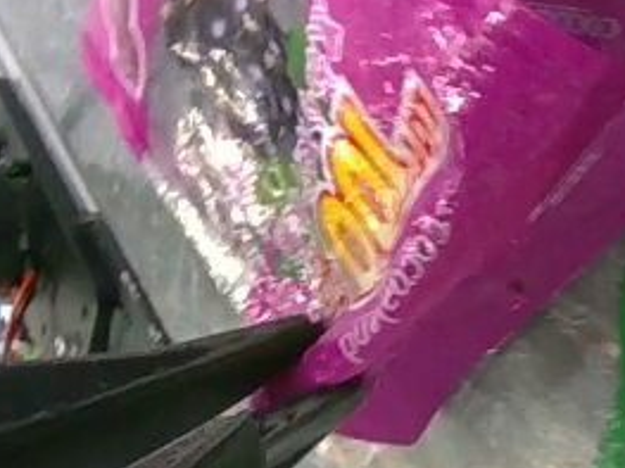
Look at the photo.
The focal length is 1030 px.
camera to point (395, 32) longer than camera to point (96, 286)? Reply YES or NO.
NO.

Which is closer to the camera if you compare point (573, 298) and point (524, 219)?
Point (524, 219).

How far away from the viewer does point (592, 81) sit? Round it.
0.16 m.

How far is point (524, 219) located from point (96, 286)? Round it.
0.30 m.

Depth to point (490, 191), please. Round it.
0.17 m.

